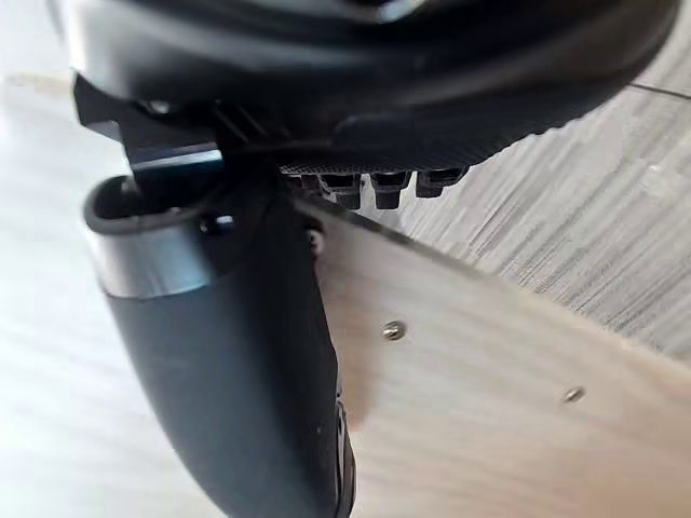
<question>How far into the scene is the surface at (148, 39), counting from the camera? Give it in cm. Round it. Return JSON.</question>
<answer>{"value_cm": 4}</answer>
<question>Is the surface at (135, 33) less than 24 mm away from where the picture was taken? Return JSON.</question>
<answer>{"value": false}</answer>
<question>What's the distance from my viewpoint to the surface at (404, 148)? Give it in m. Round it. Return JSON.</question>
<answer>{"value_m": 0.05}</answer>
